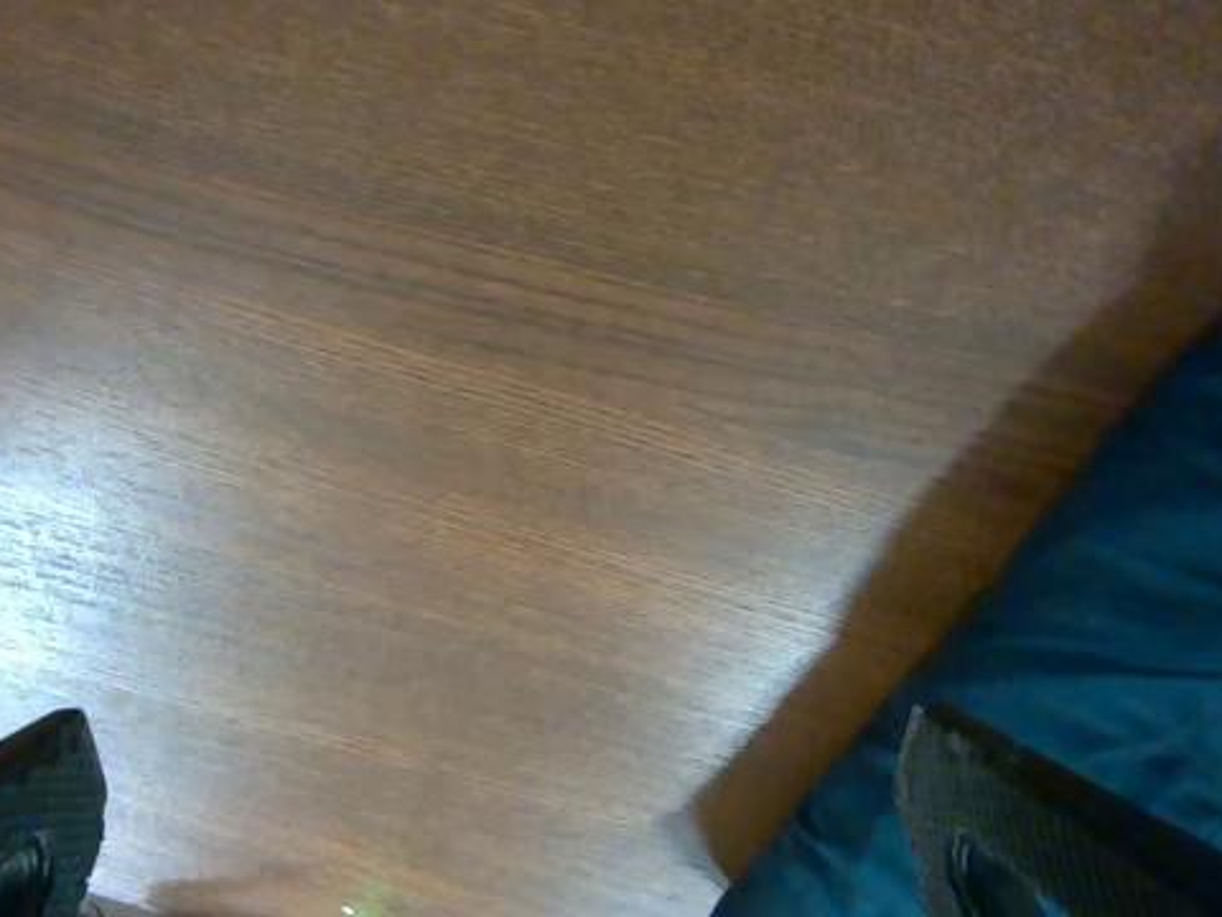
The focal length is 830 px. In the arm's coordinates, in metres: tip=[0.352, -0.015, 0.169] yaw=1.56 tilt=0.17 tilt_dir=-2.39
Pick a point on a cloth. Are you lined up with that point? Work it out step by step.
Cloth: at (1129, 653)
Spot straight below the gripper: (569, 382)
Gap right in the image ≈ 0.162 m
Gap up in the image ≈ -0.060 m
Image right, in the arm's axes = (cos(yaw), sin(yaw)) = (cos(1.56), sin(1.56)) = (0.011, 1.000)
Image up, in the arm's axes = (-sin(yaw), cos(yaw)) = (-1.000, 0.011)
Move = gap right · image right + gap up · image up = 0.162 · (0.011, 1.000) + (-0.060) · (-1.000, 0.011) = (0.062, 0.161) m
Goal = tip + move = (0.352, -0.015) + (0.062, 0.161) = (0.414, 0.146) m
Length of the move = √(0.062² + 0.161²) = 0.173 m
Lined up (within 0.02 m)? 0.173 ≥ 0.02, so no
